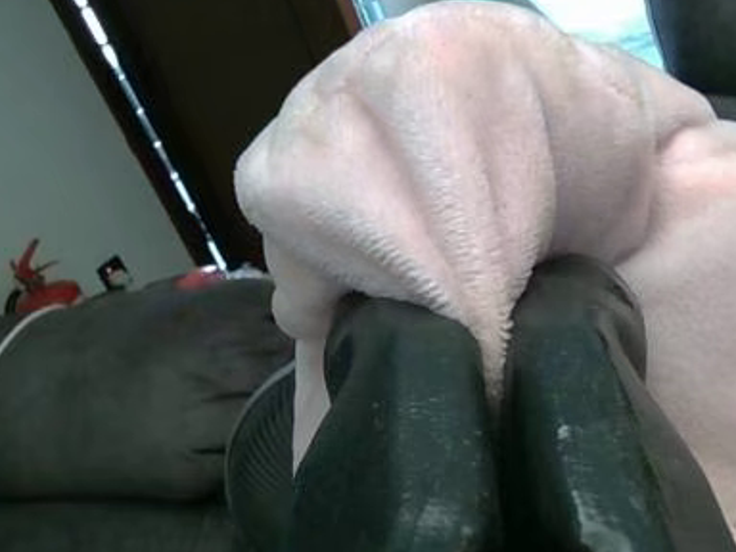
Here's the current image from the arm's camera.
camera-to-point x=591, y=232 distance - 0.102 meters
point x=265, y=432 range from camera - 0.778 meters
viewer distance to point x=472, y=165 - 0.084 meters
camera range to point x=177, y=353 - 0.883 meters
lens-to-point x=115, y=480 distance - 0.870 meters
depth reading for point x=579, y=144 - 0.097 meters
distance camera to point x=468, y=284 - 0.079 meters
